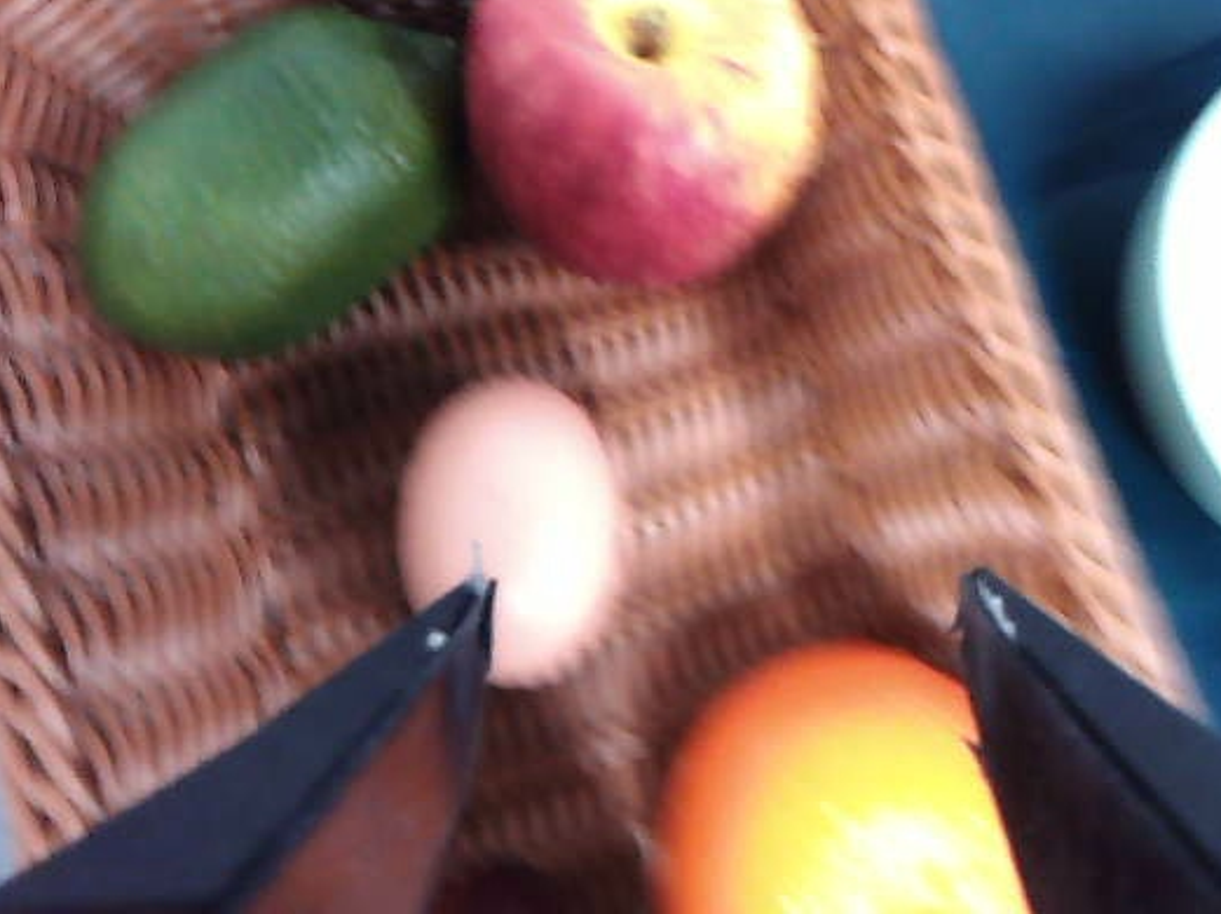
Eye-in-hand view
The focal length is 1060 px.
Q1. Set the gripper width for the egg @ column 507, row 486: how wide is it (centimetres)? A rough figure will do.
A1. 4 cm wide.

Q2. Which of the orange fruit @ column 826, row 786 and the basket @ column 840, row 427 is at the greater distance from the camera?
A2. Looks like the basket.

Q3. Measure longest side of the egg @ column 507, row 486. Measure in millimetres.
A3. That's around 60 mm.

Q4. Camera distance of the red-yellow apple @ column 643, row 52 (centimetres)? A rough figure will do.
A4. Close to 20 cm.

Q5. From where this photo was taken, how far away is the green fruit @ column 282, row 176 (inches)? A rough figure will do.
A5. I'd say 8 in.

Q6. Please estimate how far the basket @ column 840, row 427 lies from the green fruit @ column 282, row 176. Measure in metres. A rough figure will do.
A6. I get 0.13 m.

